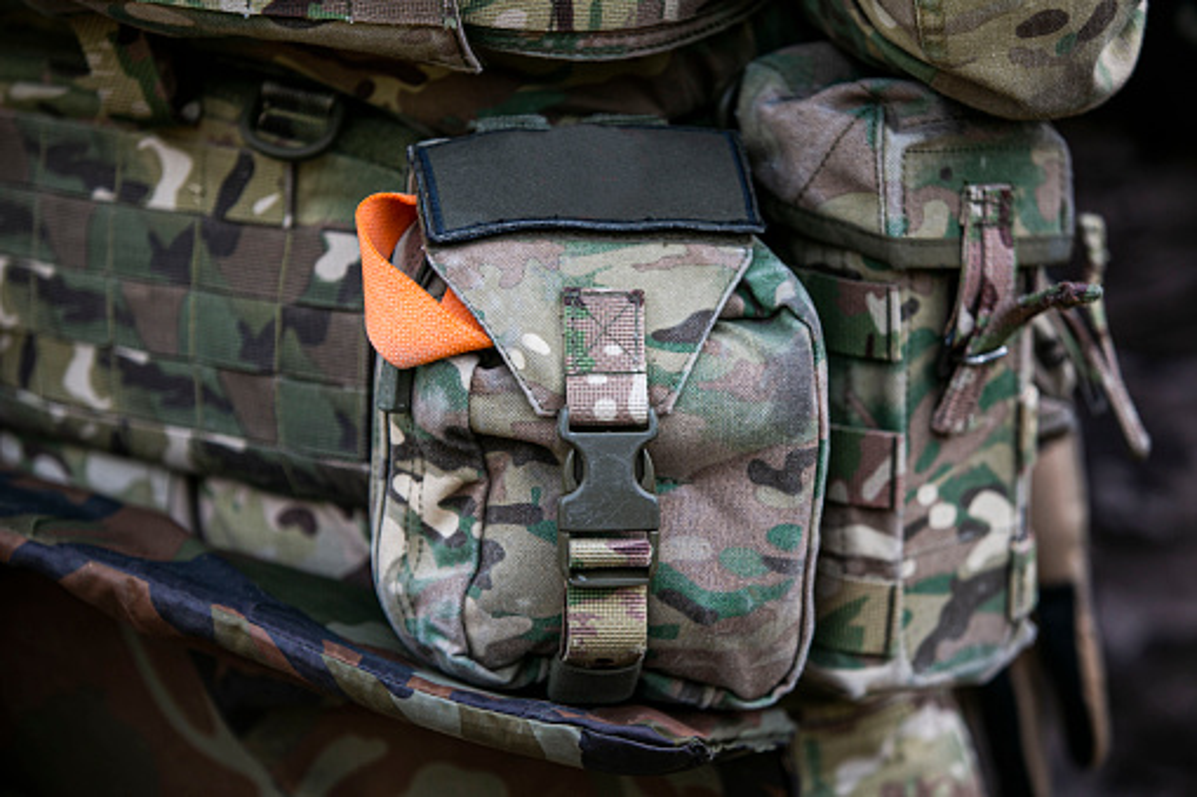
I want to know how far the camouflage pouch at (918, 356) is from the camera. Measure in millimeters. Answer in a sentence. From the viewpoint of this photo, the camouflage pouch at (918, 356) is 641 mm away.
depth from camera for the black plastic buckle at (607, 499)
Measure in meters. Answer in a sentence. From where the picture was taken, the black plastic buckle at (607, 499) is about 0.567 m away.
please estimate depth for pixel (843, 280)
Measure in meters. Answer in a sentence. Pixel (843, 280) lies at roughly 0.642 m from the camera.
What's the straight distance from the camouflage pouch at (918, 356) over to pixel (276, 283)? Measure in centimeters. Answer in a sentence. The distance of the camouflage pouch at (918, 356) from pixel (276, 283) is about 23.8 cm.
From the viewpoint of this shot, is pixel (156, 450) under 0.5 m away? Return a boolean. false
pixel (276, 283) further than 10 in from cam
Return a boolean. true
